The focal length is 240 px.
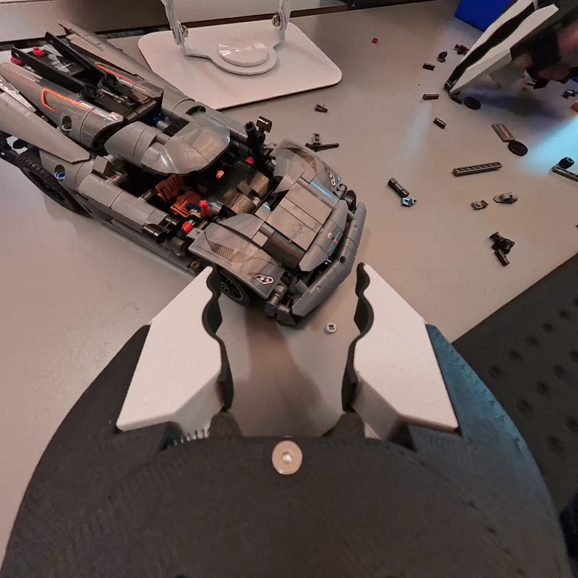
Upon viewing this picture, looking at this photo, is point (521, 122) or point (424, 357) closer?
point (424, 357)

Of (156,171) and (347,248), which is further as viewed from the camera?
(347,248)

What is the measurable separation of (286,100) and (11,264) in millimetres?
312

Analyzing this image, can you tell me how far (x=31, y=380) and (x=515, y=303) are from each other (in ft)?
1.166

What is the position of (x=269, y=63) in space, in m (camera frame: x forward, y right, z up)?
(0.306, -0.024, 0.285)

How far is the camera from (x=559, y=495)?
0.452ft

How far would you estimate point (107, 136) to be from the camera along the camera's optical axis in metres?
0.154

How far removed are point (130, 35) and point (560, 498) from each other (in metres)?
0.602

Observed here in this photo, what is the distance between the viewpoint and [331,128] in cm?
28.2

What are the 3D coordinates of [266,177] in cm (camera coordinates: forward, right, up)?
(17.4, -1.6, 8.0)

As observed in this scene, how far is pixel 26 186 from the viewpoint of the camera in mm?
205

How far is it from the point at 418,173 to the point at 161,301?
287mm

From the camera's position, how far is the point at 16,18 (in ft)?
0.980

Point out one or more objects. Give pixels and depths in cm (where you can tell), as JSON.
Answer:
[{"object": "grey car model", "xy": [175, 175]}, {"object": "counter", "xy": [406, 219], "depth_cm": 23.8}]

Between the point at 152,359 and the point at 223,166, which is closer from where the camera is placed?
the point at 152,359

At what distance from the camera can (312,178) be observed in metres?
0.175

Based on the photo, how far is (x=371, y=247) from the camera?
220 mm

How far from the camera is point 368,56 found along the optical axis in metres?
0.357
